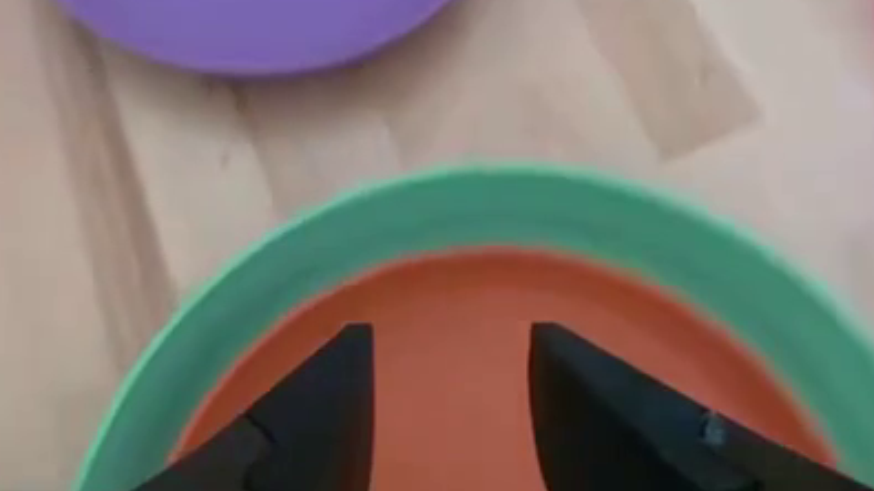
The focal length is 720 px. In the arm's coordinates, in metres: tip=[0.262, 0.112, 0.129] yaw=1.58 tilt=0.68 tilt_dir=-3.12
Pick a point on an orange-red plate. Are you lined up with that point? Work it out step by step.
Orange-red plate: pixel (443, 299)
Going straight down, the gripper lands at: (415, 410)
Gap right in the picture ≈ 0.009 m
Gap up in the picture ≈ 0.036 m
Picture right, in the arm's axes = (cos(yaw), sin(yaw)) = (cos(1.58), sin(1.58)) = (-0.009, 1.000)
Picture up, in the arm's axes = (-sin(yaw), cos(yaw)) = (-1.000, -0.009)
Move = gap right × picture right + gap up × picture up = 0.009 × (-0.009, 1.000) + 0.036 × (-1.000, -0.009) = (-0.036, 0.009) m
New position = tip + move = (0.262, 0.112) + (-0.036, 0.009) = (0.226, 0.121) m
Distance to move = √((-0.036)² + 0.009²) = 0.037 m
Lined up (within 0.02 m)? 0.037 ≥ 0.02, so no
